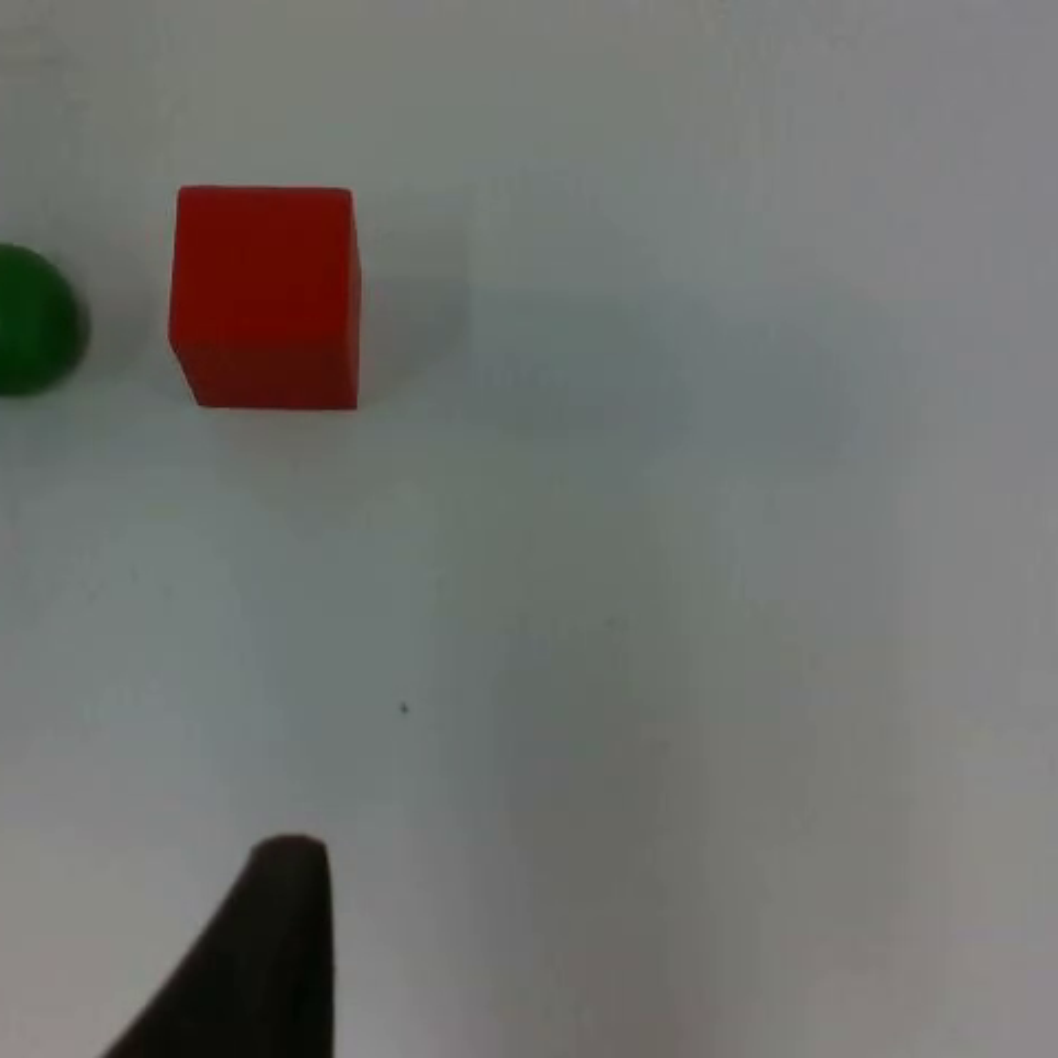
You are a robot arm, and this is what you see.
What depth would a depth sensor at the camera report for the green ball @ x=3, y=320?
(1) 78 centimeters
(2) 18 centimeters
(3) 38 centimeters
(4) 161 centimeters
Answer: 3
Looking at the red cube @ x=263, y=298, how wide is it?
(1) 1 centimeter
(2) 5 centimeters
(3) 2 centimeters
(4) 3 centimeters
Answer: 2
